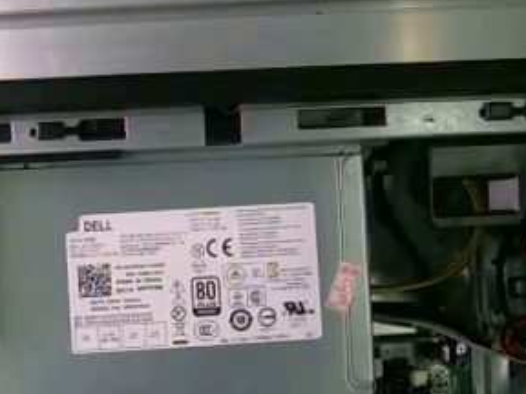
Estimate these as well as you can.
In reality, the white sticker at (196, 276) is 41 mm wide.
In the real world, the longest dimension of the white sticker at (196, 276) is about 76 mm.
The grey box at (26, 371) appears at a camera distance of 220 mm.
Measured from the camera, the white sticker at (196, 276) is 222 mm away.
